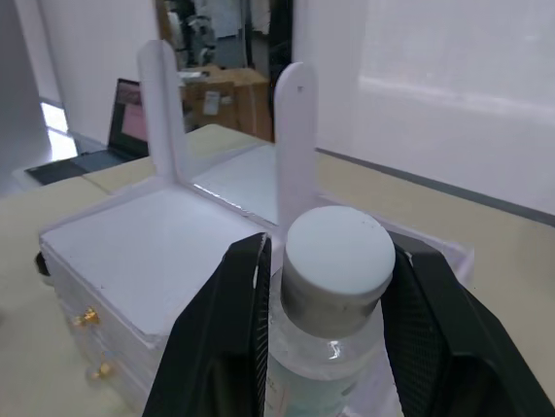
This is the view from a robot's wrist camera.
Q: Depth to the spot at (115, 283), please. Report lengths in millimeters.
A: Roughly 256 millimeters
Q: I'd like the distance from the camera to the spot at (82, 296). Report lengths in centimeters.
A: Roughly 27.3 centimeters
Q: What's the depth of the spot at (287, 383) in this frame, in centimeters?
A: Roughly 10.1 centimeters
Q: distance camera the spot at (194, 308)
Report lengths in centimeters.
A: Roughly 6.9 centimeters
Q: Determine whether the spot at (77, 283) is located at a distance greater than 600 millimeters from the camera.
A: Nope
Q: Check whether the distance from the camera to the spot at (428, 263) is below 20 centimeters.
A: Yep
